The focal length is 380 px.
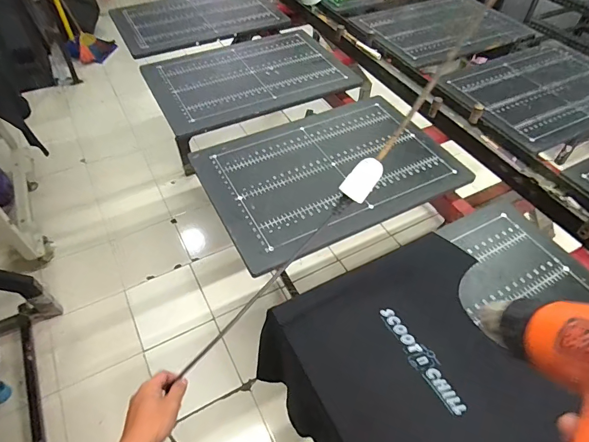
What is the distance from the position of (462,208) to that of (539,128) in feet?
1.337

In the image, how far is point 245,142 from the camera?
1.039 m

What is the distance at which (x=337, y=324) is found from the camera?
2.442 feet

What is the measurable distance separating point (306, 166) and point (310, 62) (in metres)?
0.544

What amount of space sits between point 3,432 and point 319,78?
1733mm

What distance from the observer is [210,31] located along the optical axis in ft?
4.918

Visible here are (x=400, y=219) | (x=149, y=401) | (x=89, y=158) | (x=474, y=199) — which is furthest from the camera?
(x=89, y=158)

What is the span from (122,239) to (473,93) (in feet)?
5.858

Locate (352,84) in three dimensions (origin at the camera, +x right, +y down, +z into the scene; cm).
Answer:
(18.7, -44.0, 124.4)

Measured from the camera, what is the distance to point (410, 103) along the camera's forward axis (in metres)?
1.181

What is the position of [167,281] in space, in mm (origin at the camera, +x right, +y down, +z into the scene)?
(-584, 276, 1765)

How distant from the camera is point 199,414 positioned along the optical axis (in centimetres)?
143.5

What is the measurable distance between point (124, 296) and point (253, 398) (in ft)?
2.427

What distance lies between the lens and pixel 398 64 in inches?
51.10

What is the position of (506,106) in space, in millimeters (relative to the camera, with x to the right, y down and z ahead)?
(656, -353, 1188)

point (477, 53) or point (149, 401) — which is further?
point (477, 53)

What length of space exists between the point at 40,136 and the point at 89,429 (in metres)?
1.844

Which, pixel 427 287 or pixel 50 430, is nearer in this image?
pixel 427 287

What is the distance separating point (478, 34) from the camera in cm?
152.4

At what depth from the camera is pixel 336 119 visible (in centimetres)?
111.0

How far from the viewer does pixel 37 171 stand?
225.0cm

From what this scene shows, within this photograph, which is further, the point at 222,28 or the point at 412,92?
the point at 222,28

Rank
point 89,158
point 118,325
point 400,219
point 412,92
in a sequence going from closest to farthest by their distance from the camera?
point 412,92 < point 118,325 < point 400,219 < point 89,158
